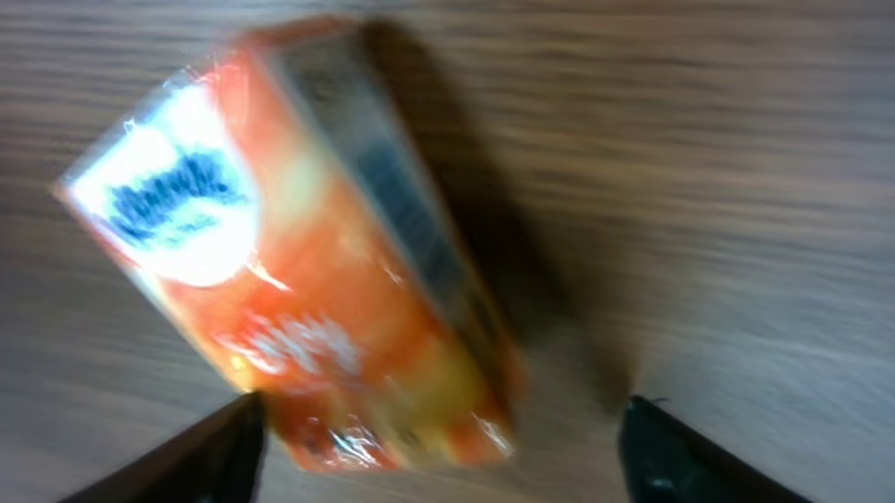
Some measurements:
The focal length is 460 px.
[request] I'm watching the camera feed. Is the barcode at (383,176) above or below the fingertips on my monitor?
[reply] Above
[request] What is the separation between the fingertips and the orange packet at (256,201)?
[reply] Roughly 5.8 cm
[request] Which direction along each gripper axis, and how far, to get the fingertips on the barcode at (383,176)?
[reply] Left by 0.9 cm / up by 5.3 cm / back by 0.6 cm
